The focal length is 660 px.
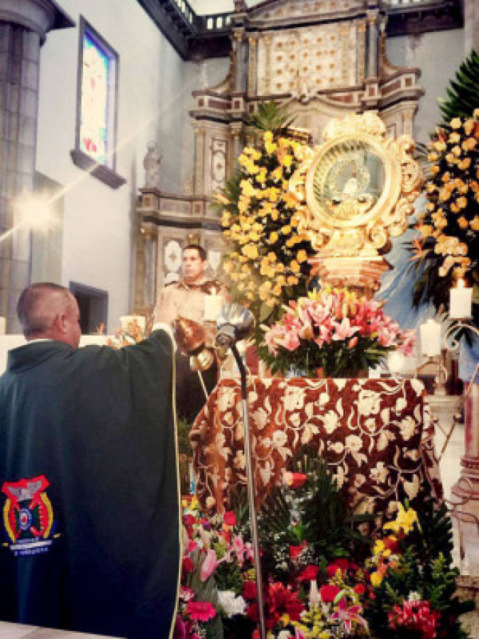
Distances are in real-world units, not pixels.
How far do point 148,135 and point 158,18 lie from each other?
2424 mm

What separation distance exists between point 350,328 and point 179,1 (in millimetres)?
13920

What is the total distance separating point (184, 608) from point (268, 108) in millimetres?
3169

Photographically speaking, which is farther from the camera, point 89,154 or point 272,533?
point 89,154

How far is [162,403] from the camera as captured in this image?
2141 mm

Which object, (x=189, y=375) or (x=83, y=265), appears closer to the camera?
(x=189, y=375)

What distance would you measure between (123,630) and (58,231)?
9051 mm

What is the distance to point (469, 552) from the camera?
3.05 metres

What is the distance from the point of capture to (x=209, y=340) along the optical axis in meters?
2.22

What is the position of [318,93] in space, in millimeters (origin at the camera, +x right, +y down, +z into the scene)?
(1615, -4593, 13336)

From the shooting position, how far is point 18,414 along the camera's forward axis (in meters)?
2.08

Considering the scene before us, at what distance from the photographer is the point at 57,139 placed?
1033 centimetres

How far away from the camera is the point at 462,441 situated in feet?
24.2

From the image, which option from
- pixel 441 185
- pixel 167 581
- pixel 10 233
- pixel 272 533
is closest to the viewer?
pixel 167 581

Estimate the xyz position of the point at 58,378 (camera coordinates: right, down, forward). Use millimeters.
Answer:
(-567, 186, 2055)

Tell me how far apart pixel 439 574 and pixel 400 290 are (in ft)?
9.38

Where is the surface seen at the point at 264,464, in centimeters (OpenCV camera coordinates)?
(10, 58, 261)

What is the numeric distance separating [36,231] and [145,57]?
5.83 meters

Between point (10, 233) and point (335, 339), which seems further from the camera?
point (10, 233)

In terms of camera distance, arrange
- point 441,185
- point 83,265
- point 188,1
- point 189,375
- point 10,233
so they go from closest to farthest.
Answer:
point 441,185 < point 189,375 < point 10,233 < point 83,265 < point 188,1

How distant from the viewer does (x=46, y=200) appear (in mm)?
9906

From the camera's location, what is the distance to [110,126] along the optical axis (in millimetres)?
12383

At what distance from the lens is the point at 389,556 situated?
2.29m
